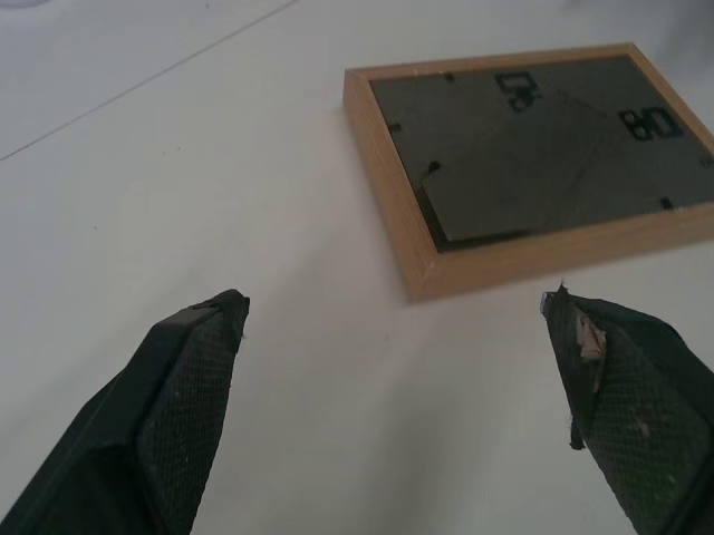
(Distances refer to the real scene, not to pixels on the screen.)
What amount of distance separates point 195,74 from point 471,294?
18.5 centimetres

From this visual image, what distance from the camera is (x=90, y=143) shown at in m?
0.21

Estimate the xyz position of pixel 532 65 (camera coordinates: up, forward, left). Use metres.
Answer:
(0.104, 0.222, -0.089)

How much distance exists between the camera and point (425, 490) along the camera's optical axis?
14.7cm

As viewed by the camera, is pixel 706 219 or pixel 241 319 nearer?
pixel 241 319

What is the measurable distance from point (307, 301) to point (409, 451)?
0.226 feet

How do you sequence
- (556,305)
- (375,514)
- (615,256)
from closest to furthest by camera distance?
1. (556,305)
2. (375,514)
3. (615,256)

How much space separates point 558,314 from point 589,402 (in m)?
0.02

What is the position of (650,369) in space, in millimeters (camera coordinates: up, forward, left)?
(-15, 66, -45)

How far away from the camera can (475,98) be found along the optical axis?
20.6 centimetres

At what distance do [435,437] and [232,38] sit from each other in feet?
0.77

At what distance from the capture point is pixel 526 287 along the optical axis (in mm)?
187

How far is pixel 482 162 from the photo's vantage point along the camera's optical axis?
0.19 m

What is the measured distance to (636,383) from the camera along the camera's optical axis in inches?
2.71

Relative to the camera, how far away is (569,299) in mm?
90

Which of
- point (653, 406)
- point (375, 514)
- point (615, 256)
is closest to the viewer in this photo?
point (653, 406)

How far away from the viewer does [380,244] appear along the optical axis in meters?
0.19

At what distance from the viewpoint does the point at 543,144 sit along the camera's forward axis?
0.19m

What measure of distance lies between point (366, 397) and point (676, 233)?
0.504 ft

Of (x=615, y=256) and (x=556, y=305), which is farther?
(x=615, y=256)

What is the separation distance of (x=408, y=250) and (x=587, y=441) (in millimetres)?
106

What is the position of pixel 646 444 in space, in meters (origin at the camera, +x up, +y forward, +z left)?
(-0.027, 0.067, -0.044)

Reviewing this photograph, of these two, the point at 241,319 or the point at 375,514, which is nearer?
the point at 241,319
